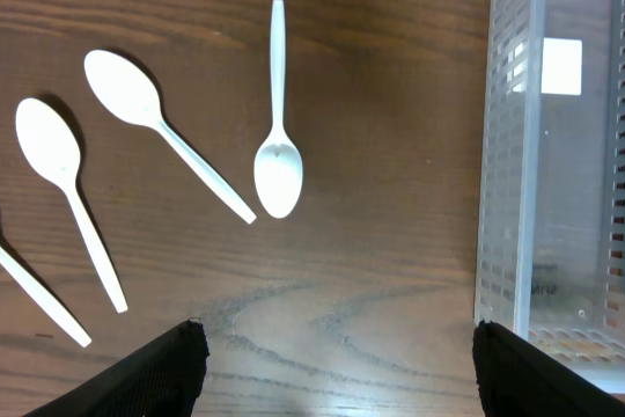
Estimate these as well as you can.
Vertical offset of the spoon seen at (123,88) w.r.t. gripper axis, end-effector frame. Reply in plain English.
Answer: Approximately 3.0 cm up.
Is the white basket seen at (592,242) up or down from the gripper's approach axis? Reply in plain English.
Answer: Move the gripper down.
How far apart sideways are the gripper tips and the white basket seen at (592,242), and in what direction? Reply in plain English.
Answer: Maybe 21.1 cm right.
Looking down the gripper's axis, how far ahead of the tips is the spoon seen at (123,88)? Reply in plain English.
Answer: That'd be 22.3 cm.
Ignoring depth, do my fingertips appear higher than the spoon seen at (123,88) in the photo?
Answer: No.
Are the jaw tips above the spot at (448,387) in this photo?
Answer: Yes.
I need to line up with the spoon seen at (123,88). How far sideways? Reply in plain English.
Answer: Just about 16.1 cm left.
